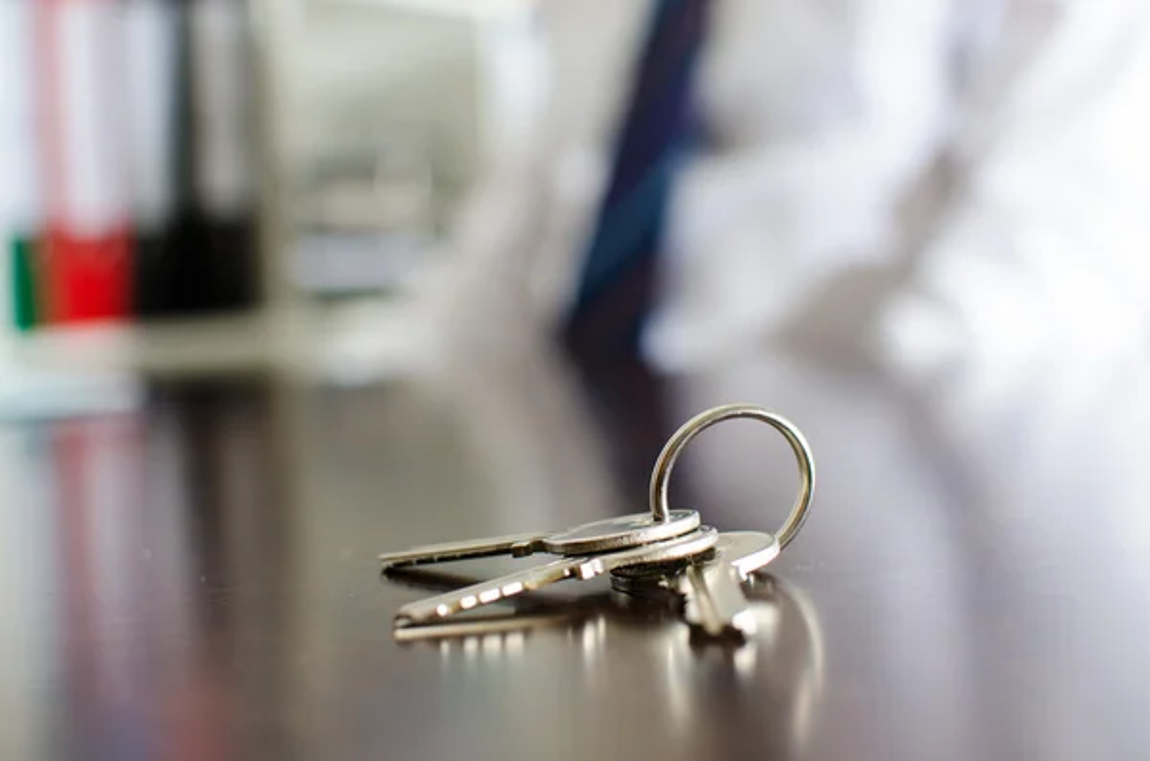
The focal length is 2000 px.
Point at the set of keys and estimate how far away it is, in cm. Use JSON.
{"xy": [637, 547], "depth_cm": 29.6}
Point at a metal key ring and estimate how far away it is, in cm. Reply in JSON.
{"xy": [731, 415], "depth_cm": 32.3}
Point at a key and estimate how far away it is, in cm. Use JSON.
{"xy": [556, 576], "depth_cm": 29.4}
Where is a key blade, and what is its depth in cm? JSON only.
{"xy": [485, 593], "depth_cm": 28.6}
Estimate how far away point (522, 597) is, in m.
0.297
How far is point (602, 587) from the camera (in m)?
0.303
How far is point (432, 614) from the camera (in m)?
0.283
